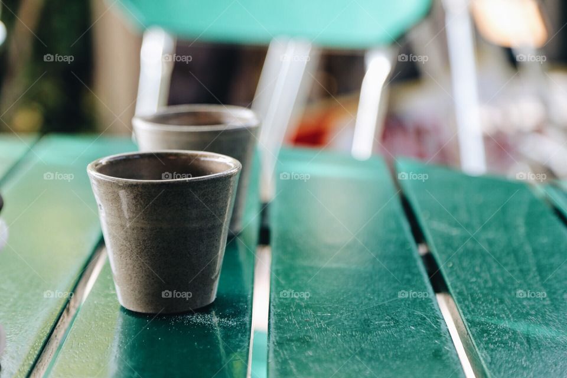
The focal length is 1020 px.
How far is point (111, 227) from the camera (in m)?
0.556
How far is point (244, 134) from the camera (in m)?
0.670
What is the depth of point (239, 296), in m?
0.595
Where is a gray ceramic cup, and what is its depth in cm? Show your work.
Pixel: (165, 225)
Opposite edges: (165, 150), (166, 312)
Size in pixels = √((166 - 165)² + (312 - 150)²) = 162 px
Real size ≈ 8.8 cm
Distance = focal length · real size / size in pixels = 1020 · 8.8 / 162 = 55.4 cm
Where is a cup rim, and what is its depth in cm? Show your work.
Pixel: (168, 152)
Opposite edges: (87, 167), (241, 165)
Size in pixels = √((241 - 87)² + (167 - 165)²) = 154 px
Real size ≈ 8.6 cm
Distance = focal length · real size / size in pixels = 1020 · 8.6 / 154 = 57.0 cm
